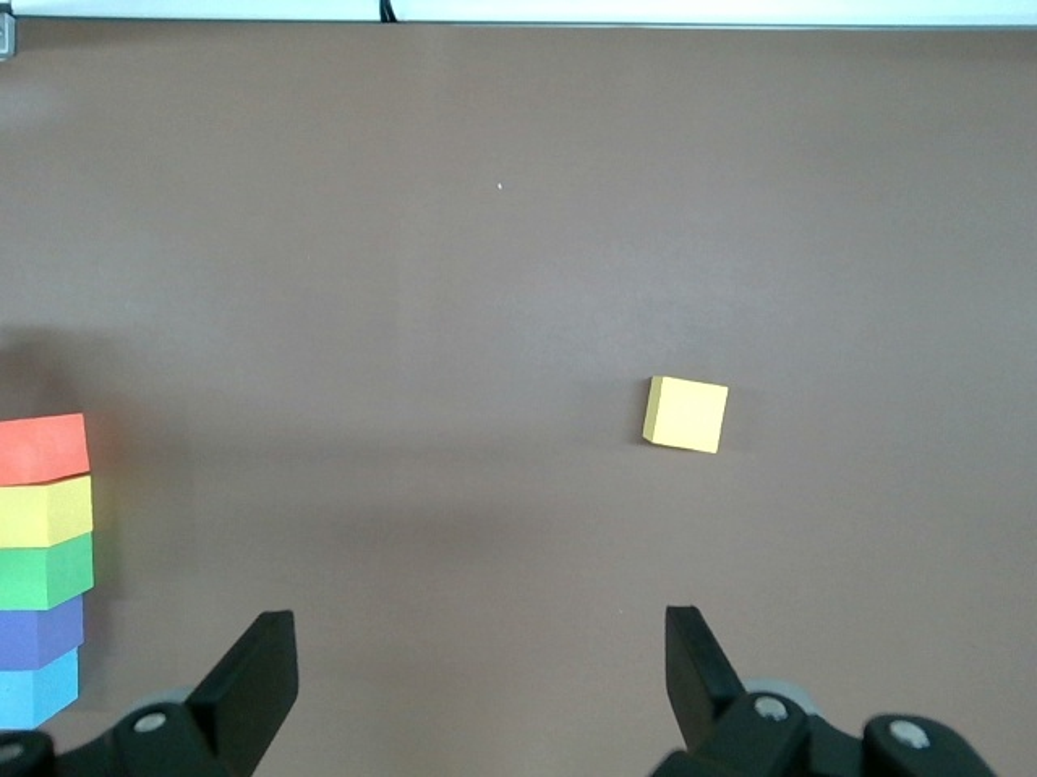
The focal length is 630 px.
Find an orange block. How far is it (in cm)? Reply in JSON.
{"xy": [41, 449], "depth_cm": 59.3}
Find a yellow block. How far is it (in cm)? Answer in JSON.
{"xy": [41, 517], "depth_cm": 59.4}
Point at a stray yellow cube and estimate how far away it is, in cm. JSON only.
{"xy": [686, 408], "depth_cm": 57.5}
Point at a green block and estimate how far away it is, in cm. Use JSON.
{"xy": [41, 578], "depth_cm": 59.6}
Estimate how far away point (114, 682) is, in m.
0.667
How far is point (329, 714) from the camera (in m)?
0.659
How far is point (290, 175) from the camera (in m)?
0.639
